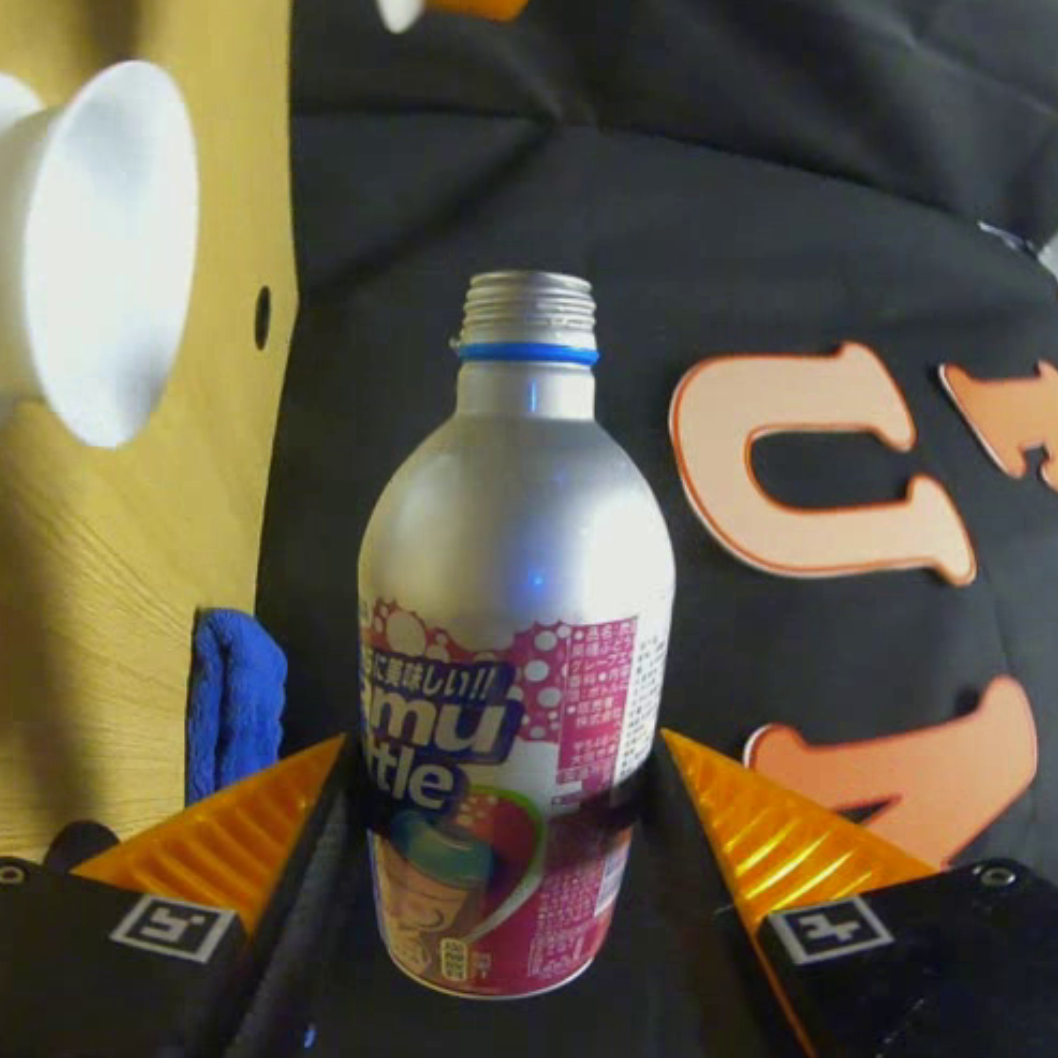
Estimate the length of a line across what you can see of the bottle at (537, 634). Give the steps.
True span ≈ 5.2 cm
Endpoints: (361, 634), (666, 634)
Span in the image = 666 - 361 = 305 px
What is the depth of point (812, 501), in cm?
56.2
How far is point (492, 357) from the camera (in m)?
0.117
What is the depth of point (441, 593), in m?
0.105
